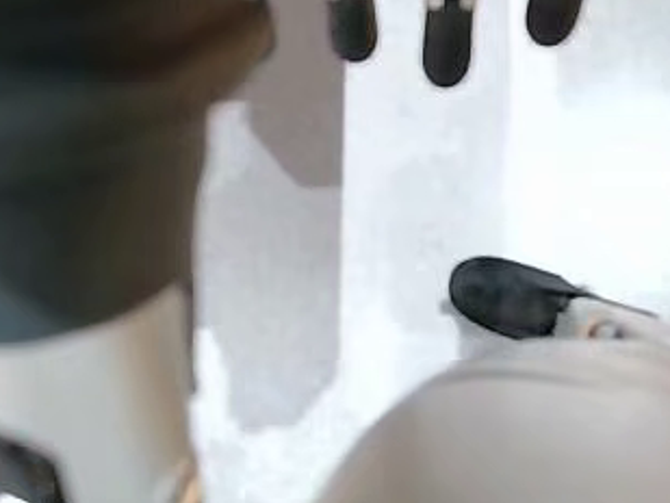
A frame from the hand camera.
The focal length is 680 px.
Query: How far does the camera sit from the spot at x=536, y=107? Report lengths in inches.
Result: 25.7
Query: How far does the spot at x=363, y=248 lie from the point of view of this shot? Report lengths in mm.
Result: 721
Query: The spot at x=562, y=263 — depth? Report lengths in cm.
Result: 64.1
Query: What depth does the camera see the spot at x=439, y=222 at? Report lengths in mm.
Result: 689
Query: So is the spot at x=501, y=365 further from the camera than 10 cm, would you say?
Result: yes
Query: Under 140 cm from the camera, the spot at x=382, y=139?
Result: yes
